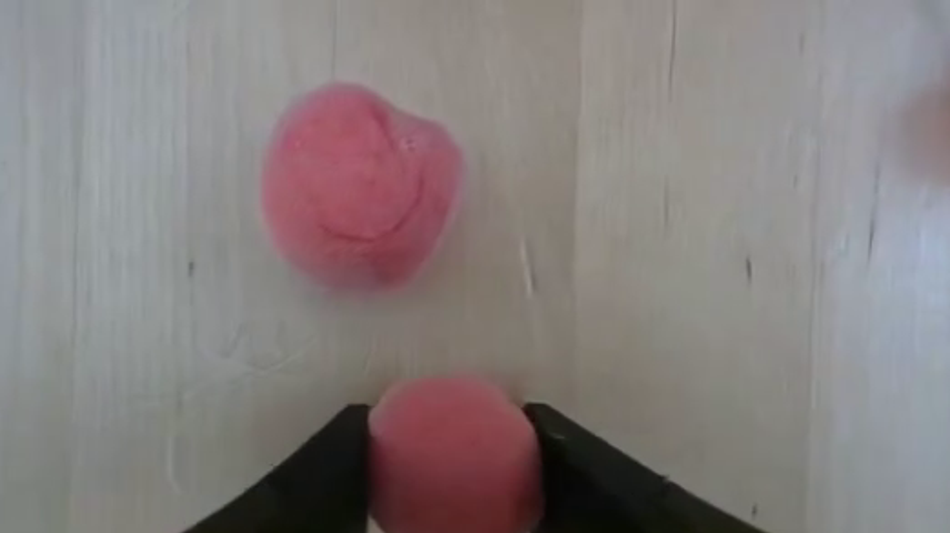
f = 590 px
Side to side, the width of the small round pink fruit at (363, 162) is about 30 millimeters.
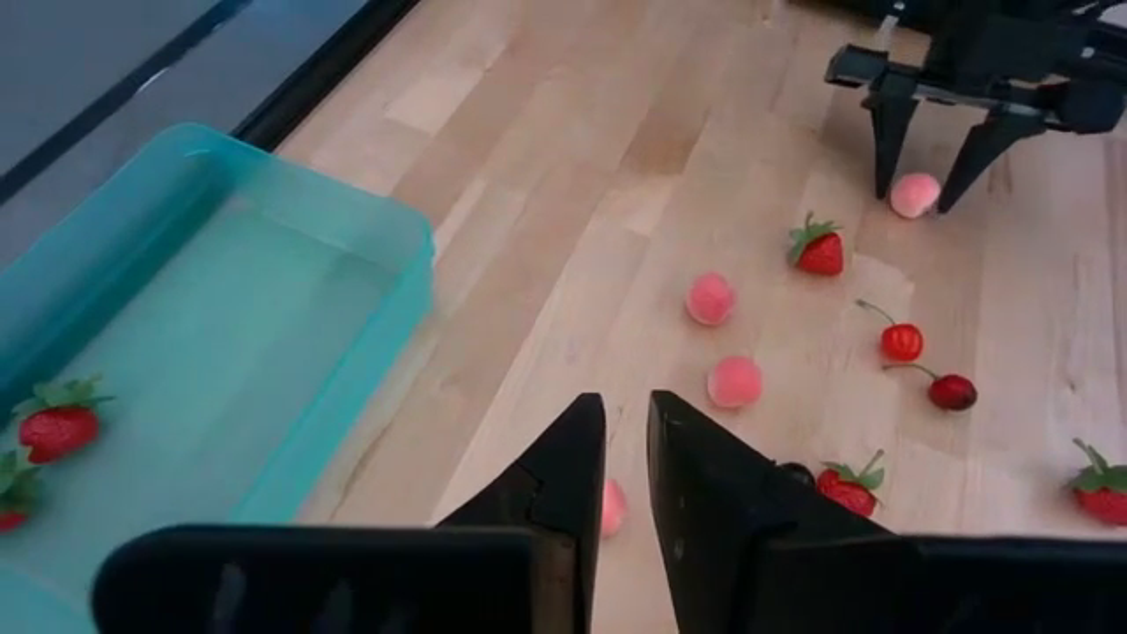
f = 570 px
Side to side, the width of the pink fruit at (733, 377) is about 31 millimeters.
